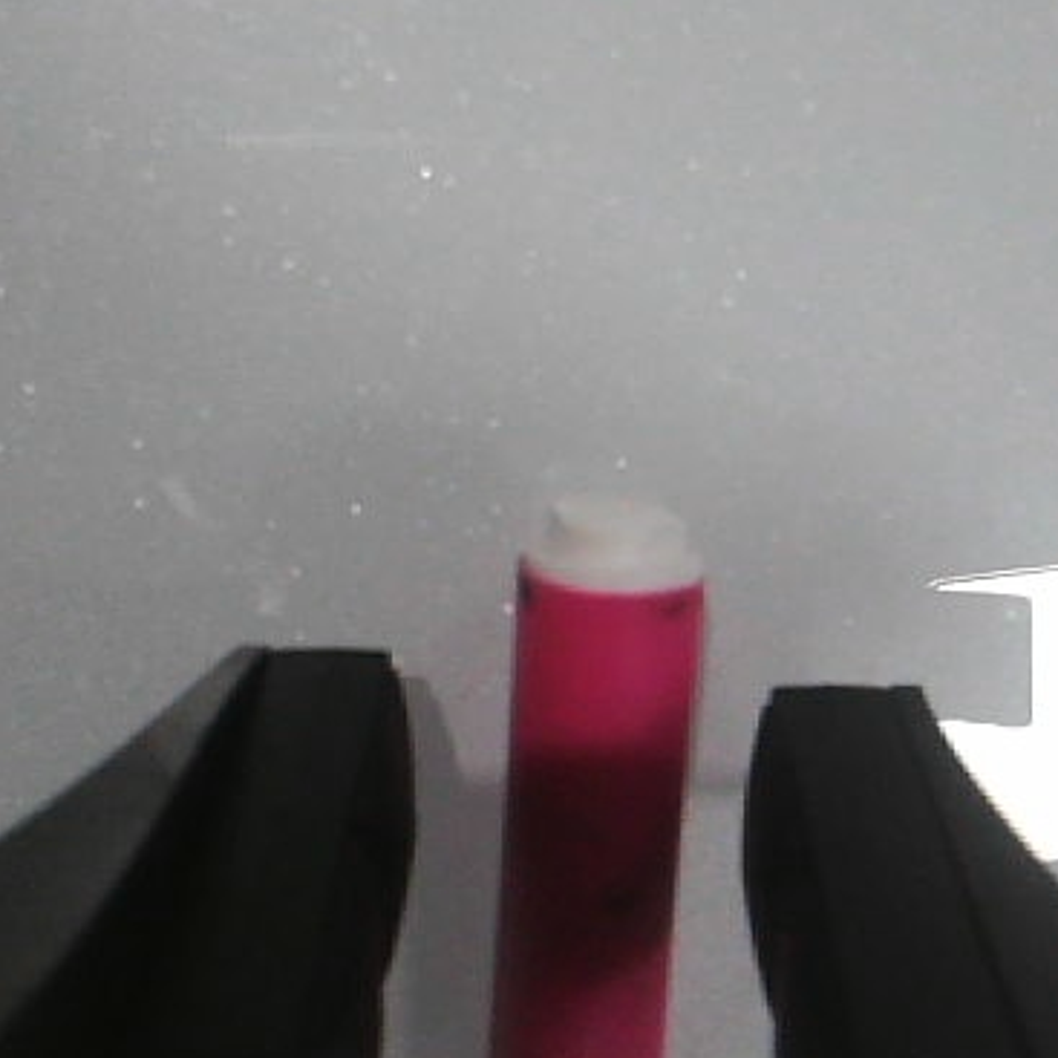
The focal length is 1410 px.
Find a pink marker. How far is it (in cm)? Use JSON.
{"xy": [609, 583], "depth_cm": 10.8}
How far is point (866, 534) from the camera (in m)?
0.125
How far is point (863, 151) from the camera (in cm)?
12.0
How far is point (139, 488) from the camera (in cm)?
12.0
